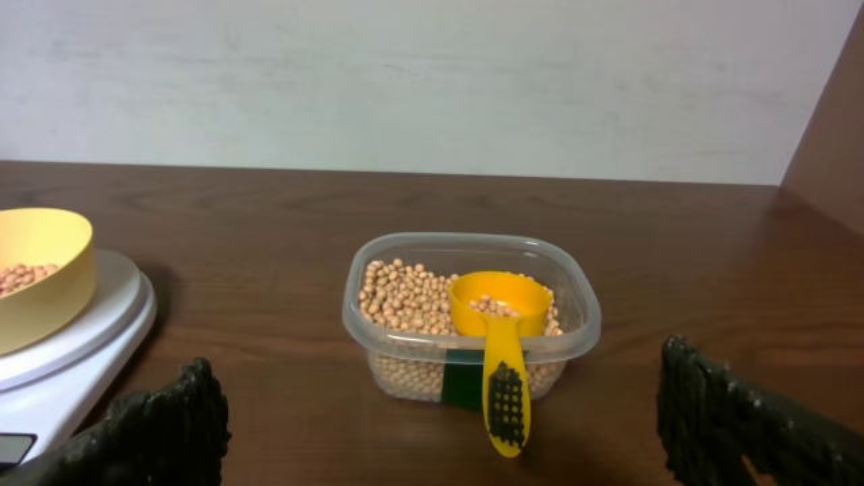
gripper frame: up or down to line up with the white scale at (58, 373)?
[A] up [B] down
B
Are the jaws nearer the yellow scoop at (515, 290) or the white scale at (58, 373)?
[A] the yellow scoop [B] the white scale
A
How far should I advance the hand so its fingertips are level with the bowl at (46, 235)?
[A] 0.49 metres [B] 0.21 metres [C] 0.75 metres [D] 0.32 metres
B
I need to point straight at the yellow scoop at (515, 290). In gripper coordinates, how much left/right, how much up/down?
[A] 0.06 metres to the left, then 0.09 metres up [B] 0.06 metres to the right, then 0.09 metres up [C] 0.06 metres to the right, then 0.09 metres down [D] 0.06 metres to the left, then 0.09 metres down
C
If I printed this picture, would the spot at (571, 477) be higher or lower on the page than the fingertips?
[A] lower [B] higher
A
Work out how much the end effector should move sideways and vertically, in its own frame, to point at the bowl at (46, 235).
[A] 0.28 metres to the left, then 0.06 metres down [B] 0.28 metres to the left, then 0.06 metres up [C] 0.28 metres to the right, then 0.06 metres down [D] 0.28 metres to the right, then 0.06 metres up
A
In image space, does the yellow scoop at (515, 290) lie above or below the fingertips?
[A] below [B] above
B
